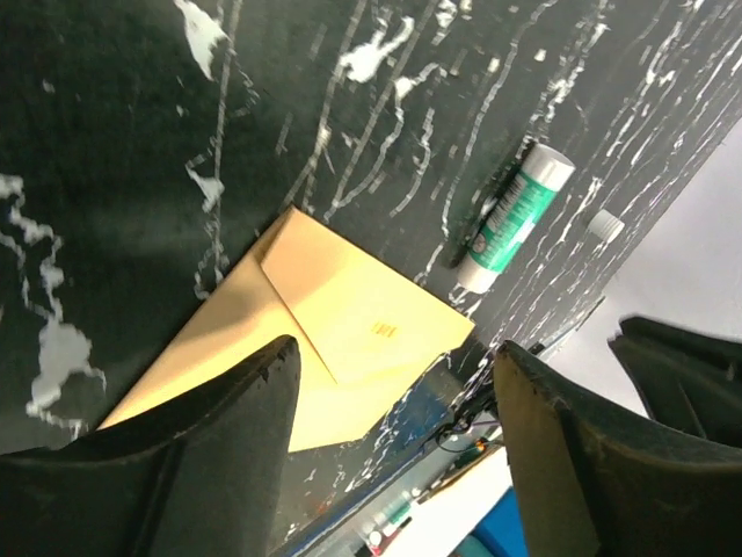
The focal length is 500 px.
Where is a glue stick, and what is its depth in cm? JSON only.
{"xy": [546, 168], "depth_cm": 21.2}
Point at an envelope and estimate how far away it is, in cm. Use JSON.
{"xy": [307, 289], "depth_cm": 16.4}
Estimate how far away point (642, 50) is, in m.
0.234
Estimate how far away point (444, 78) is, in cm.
14.3
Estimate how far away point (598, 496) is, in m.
0.071
